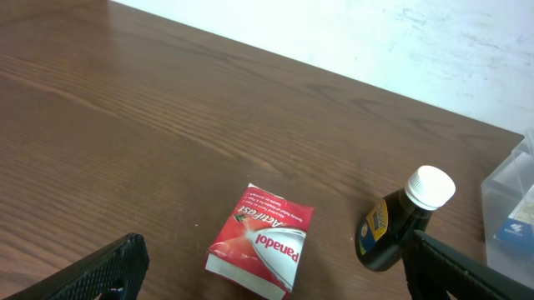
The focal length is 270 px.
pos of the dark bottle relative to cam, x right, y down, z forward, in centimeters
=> (10.7, 5.5, 22.3)
